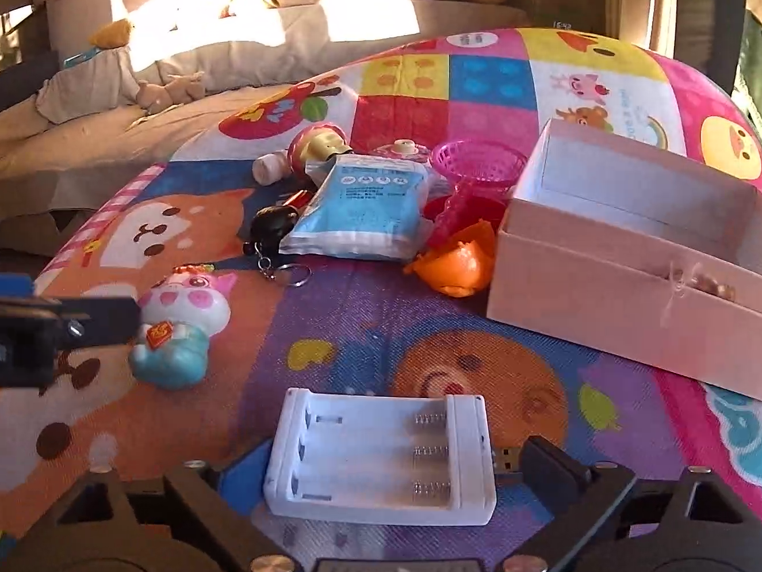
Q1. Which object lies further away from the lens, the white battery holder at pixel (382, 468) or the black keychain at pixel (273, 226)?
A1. the black keychain

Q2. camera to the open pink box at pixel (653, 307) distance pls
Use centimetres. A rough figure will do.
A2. ~17 cm

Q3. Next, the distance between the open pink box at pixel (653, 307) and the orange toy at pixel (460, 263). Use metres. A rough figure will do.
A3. ~0.09 m

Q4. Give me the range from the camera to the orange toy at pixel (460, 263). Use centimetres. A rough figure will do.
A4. ~20 cm

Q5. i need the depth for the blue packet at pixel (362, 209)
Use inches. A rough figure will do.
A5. ~9 in

